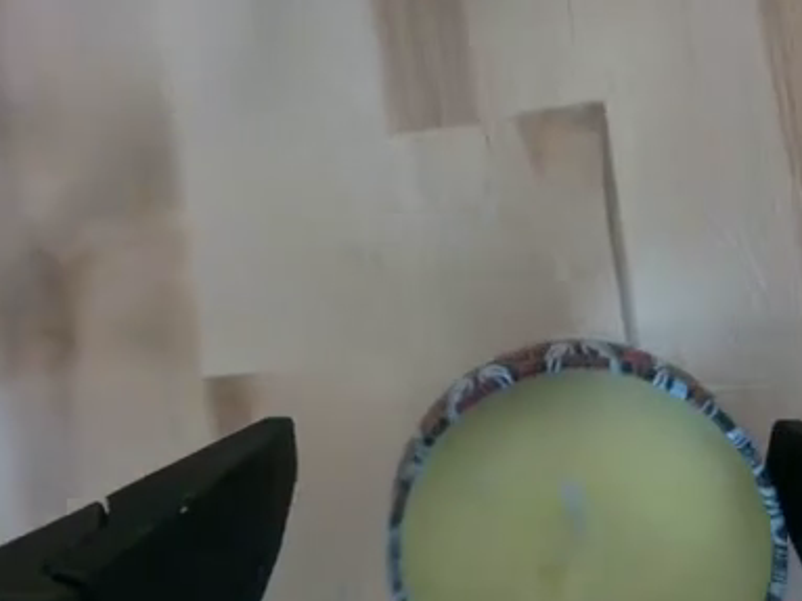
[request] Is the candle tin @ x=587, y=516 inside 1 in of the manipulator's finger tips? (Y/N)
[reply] Y
